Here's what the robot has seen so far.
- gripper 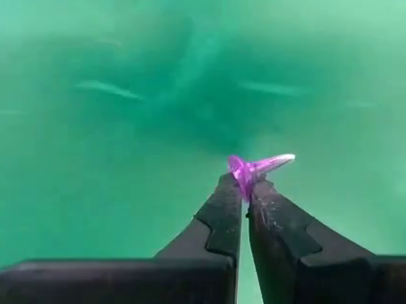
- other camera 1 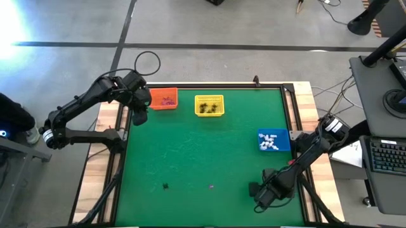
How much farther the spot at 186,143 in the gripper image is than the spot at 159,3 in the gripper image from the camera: 2 centimetres.
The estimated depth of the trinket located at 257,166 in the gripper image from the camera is 12 centimetres.
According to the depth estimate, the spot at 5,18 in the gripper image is 10 centimetres from the camera.
